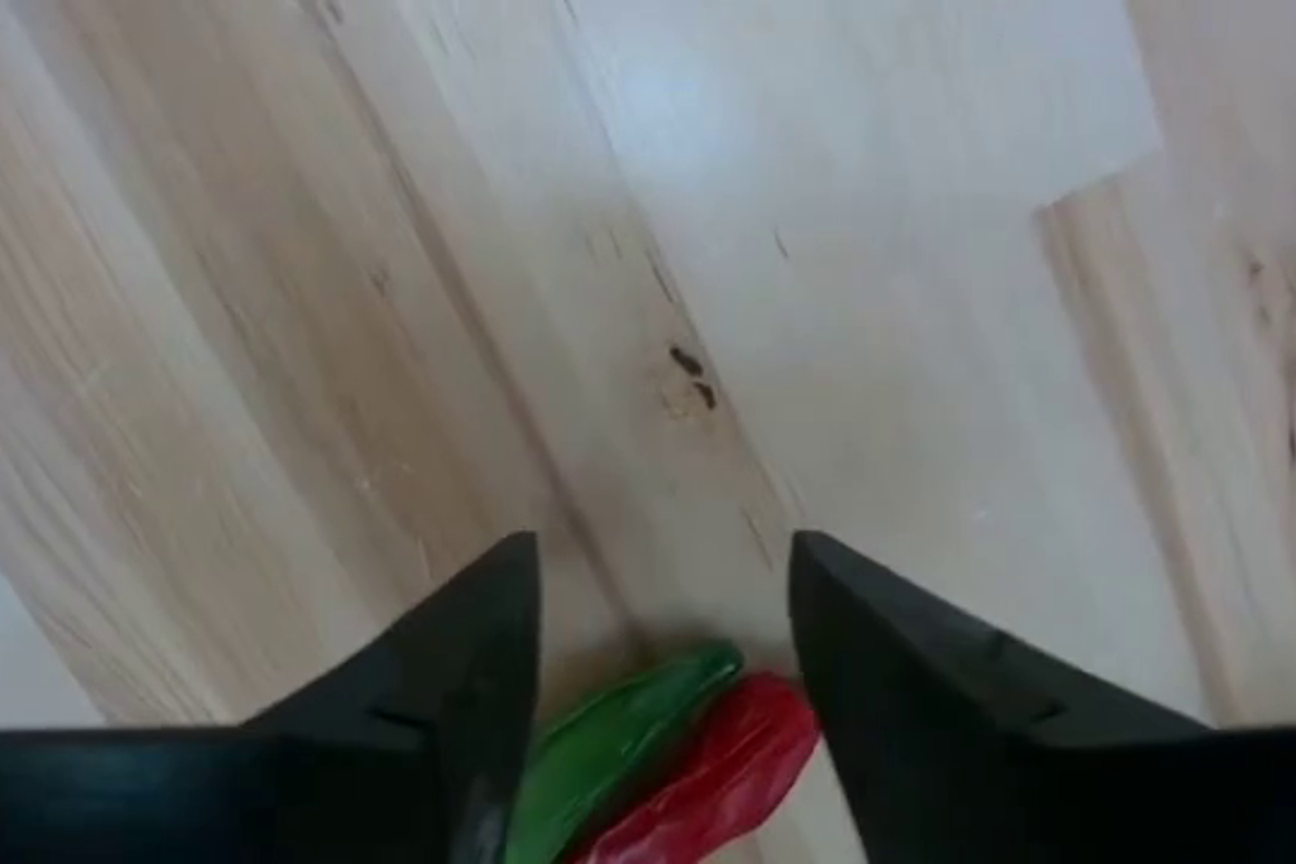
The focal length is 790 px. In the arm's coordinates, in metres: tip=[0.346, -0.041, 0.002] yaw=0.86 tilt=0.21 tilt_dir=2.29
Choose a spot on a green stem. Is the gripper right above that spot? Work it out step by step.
Green stem: at (598, 750)
Spot straight below the gripper: (664, 554)
Error right in the picture ≈ -0.010 m
Error up in the picture ≈ -0.027 m
Picture right, in the arm's axes = (cos(yaw), sin(yaw)) = (cos(0.86), sin(0.86)) = (0.652, 0.758)
Picture up, in the arm's axes = (-sin(yaw), cos(yaw)) = (-0.758, 0.652)
Move = error right × picture right + error up × picture up = -0.010 × (0.652, 0.758) + (-0.027) × (-0.758, 0.652) = (0.014, -0.025) m
Target = tip + move = (0.346, -0.041) + (0.014, -0.025) = (0.360, -0.066) m
Distance to move = √(0.014² + (-0.025)²) = 0.029 m
Lined up (within 0.02 m)? 0.029 ≥ 0.02, so no
